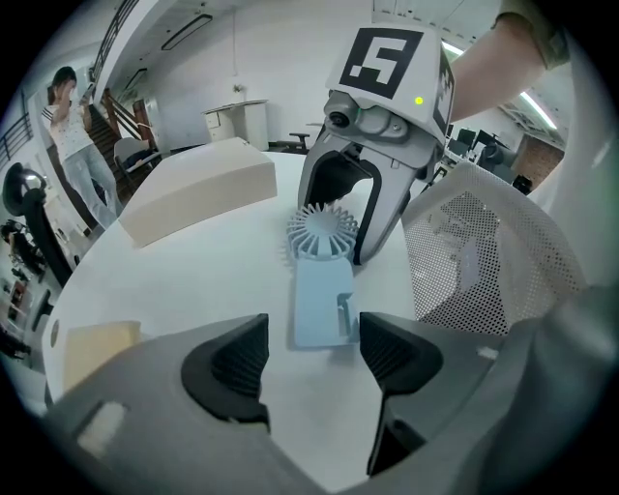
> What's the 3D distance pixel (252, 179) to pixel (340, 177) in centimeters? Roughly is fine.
12cm.
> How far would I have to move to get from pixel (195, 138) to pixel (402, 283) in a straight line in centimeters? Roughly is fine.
432cm.
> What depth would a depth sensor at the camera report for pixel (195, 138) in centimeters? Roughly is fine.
238cm.
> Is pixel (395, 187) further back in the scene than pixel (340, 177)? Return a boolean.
False
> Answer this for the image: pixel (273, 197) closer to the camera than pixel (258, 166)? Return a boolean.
False
